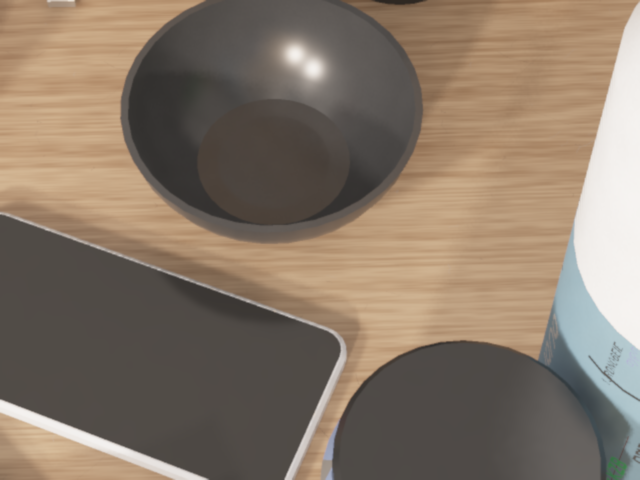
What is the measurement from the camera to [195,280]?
623 millimetres

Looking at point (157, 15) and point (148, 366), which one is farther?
point (157, 15)

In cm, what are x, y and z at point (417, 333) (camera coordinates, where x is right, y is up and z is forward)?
(3.7, -3.6, 61.9)

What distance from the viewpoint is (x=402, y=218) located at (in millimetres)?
646

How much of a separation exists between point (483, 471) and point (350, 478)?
0.038 m

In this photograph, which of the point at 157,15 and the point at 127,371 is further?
the point at 157,15

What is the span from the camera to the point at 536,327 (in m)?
0.621

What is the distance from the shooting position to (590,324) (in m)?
0.457

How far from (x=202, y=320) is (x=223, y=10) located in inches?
5.12

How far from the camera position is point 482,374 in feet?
1.542

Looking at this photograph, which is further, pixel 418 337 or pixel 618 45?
pixel 618 45

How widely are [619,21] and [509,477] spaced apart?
305 millimetres

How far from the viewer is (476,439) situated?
459 mm

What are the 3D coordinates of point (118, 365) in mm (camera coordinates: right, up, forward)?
(-75, -47, 602)

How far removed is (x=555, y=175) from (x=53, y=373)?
217 mm

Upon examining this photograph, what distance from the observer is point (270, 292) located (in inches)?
24.73

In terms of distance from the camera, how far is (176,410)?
59.2 cm

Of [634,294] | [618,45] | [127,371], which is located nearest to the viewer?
[634,294]

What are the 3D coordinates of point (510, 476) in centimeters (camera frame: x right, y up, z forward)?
(5.4, -6.6, 45.3)

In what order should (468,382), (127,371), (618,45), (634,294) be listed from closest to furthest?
(634,294) < (468,382) < (127,371) < (618,45)

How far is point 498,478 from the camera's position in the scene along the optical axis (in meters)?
0.453

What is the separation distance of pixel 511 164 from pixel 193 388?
0.540ft
